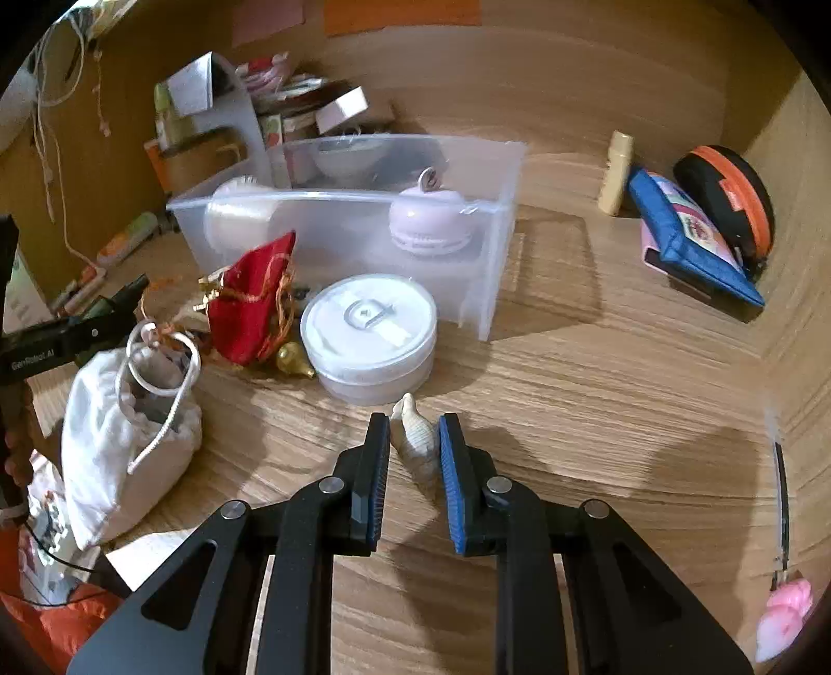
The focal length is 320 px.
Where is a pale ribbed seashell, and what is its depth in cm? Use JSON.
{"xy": [415, 442], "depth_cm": 11.3}
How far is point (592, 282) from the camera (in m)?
0.210
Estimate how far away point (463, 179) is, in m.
0.257
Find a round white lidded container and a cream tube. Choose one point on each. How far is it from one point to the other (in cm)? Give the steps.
Round white lidded container: pixel (369, 337), depth ≈ 13.9 cm
Cream tube: pixel (615, 174), depth ≈ 25.9 cm
Gap across the image ≈ 30.2 cm
Depth gap = 25.9 − 13.9 = 12.0 cm
Distance = √(gap across the image² + depth gap²) = √(30.2² + 12.0²) = 32.5 cm
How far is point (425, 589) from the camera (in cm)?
9.1
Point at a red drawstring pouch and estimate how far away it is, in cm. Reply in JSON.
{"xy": [252, 306], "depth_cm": 15.4}
